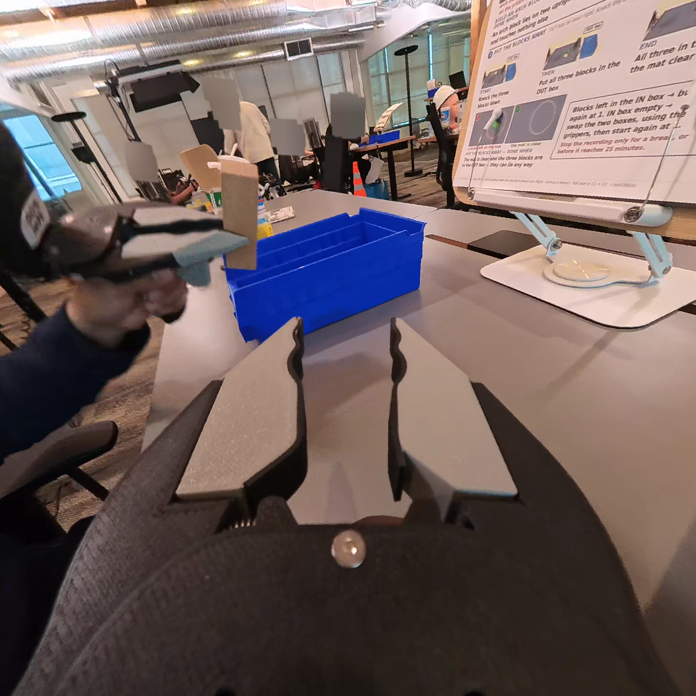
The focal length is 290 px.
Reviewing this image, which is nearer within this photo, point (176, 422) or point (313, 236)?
point (176, 422)

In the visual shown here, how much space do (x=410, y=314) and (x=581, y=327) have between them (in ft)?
0.650

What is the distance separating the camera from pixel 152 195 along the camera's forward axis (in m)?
2.953

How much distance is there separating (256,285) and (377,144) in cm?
450.2

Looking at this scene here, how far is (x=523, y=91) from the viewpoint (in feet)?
1.066

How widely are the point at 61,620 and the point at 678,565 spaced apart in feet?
0.876

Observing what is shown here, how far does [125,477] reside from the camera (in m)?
0.064

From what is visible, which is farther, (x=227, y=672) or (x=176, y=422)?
(x=176, y=422)

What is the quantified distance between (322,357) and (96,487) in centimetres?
100.5

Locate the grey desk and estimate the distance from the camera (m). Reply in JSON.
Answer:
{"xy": [527, 395], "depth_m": 0.270}

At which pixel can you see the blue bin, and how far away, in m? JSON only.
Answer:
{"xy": [327, 263], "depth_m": 0.379}

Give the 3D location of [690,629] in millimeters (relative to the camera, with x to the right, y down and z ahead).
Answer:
(167, 138, 143)

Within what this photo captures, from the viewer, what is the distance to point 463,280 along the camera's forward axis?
47.2 cm

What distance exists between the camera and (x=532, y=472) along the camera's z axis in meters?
0.066

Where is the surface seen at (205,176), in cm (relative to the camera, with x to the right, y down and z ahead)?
(-83.5, -100.6, 171.5)

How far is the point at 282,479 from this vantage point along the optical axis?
70 mm

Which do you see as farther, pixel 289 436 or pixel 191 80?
pixel 191 80

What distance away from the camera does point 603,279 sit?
379mm

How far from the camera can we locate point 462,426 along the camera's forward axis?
77mm
